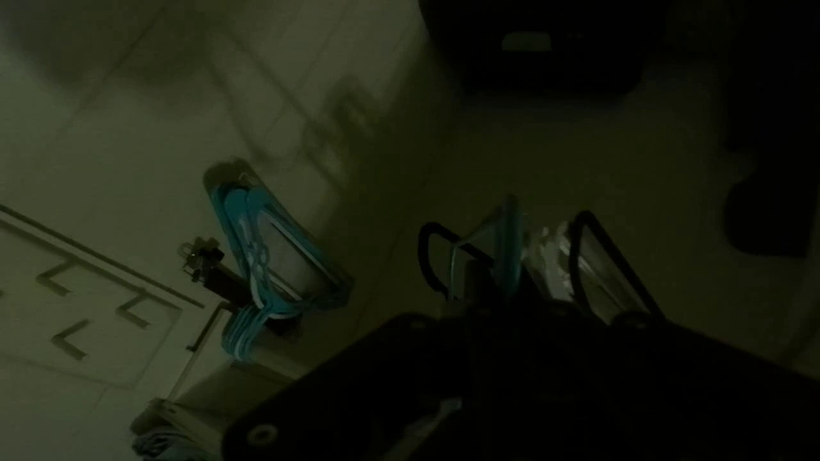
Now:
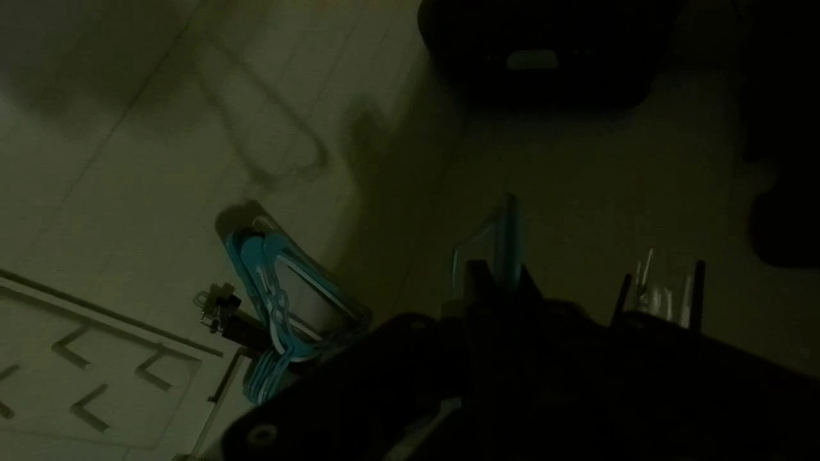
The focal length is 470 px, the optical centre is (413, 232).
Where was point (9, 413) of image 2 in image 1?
out of view
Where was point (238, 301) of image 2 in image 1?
[221, 254]
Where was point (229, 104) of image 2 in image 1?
[221, 61]
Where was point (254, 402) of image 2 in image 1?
[231, 353]
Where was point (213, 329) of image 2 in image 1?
[194, 278]
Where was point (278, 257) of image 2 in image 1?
[261, 212]
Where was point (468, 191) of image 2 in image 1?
[458, 171]
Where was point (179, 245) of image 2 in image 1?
[165, 194]
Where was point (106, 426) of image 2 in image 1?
[83, 355]
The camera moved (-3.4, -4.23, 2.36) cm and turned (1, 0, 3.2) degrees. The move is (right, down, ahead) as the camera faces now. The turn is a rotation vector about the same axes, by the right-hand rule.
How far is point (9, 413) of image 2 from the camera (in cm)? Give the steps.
Same point in image 1: out of view, so can't triangulate
Estimated depth ≈ 52.1 cm
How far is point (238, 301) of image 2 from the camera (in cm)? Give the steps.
Same point in image 1: (221, 254)
Lens distortion: small
With the camera's turn undone = (221, 254) rotated by (-1, 0, -3.2) degrees = (223, 273)
Disparity in y = 273 - 301 = -28 px
Pixels from centre = 273 - 232 = 41 px
Depth = (focal length · move down - pixels from centre · move ahead) / disparity = (470 · (-4.23) - 41 · 2.36) / (-28) = (-1988.1 - 96.76) / (-28) = -2084.86 / (-28) = 74.5 cm
